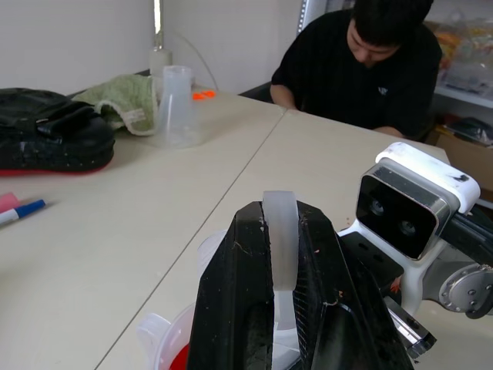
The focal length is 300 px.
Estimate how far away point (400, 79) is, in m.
0.898
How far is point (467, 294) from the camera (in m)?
0.225
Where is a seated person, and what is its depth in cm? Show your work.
Location: (362, 65)
Edges: (296, 38), (437, 74)
Apparent size = sqrt((437 - 296)^2 + (74 - 38)^2) = 146 px
Real size: about 44.2 cm
Distance = focal length * real size / apparent size = 300 * 44.2 / 146 = 90.8 cm
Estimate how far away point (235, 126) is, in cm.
65.8
